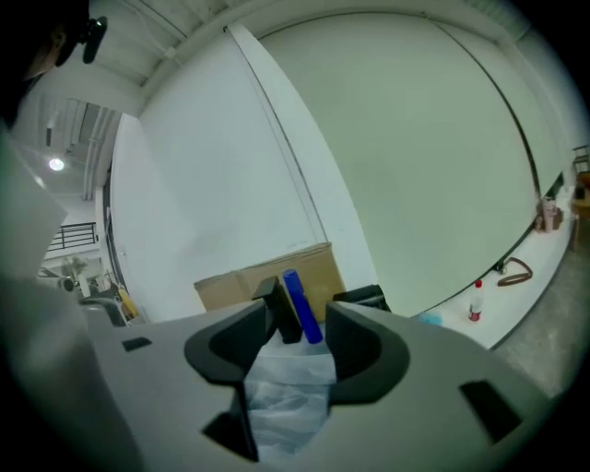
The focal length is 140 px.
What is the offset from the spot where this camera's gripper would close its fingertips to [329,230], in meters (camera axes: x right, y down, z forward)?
(0.092, -0.062, 0.239)

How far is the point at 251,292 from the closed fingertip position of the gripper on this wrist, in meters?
0.370

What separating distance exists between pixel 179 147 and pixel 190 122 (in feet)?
0.446

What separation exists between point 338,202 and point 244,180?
0.300 m

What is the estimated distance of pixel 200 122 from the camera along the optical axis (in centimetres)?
44.3

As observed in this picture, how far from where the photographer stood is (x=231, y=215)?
0.441 meters

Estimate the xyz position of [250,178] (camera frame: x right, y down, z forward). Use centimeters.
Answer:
(-14.4, -17.8, 41.3)

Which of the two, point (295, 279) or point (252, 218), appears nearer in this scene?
point (295, 279)

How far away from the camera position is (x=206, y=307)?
51.6cm

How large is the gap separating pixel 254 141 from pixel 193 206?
1.151 feet

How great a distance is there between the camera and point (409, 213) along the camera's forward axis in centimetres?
45.0

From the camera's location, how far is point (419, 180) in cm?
42.2

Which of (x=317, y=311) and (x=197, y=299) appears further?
(x=197, y=299)

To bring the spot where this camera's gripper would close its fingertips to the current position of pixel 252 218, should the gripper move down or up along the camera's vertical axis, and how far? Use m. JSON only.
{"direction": "up", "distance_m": 0.104}

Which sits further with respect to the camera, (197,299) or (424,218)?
(197,299)

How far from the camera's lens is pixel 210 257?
485 mm

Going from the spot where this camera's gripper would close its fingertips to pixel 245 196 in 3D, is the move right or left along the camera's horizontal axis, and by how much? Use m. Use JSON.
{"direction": "left", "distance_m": 0.153}

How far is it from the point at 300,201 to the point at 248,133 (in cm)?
30.8

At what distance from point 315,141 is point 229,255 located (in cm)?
45.0

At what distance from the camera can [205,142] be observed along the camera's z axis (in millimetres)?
444

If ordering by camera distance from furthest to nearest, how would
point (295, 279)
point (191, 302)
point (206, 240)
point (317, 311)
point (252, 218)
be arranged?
point (191, 302)
point (206, 240)
point (252, 218)
point (317, 311)
point (295, 279)

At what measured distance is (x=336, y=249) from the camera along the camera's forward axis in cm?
34.5

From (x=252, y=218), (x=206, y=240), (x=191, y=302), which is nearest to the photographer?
(x=252, y=218)

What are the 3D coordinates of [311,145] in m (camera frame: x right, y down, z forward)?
(0.040, -0.234, 0.328)

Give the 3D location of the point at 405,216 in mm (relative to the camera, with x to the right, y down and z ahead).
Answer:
(423, -70, 456)

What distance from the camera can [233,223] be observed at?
44.3cm

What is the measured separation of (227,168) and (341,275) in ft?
1.636
